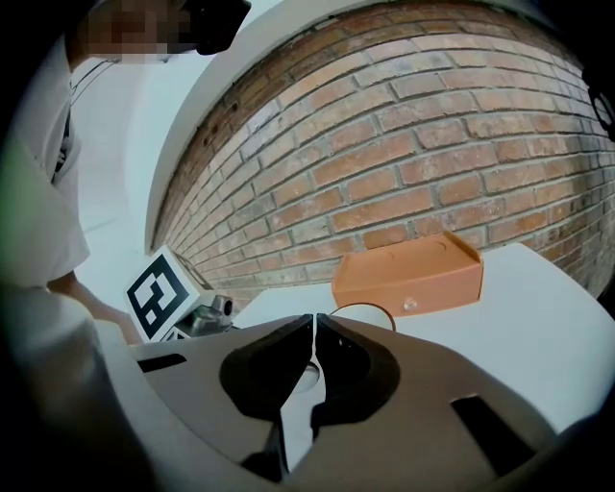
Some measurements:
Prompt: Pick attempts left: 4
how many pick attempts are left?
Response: There are 4 pick attempts left.

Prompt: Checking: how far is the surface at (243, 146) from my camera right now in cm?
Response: 36.6

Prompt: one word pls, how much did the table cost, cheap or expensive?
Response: Unknown

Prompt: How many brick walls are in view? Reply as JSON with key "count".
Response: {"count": 1}

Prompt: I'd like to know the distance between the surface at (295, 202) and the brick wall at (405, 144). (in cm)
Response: 28.3

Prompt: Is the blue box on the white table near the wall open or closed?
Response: The box on the white table is orange, not blue, and I can't be sure whether it's open.

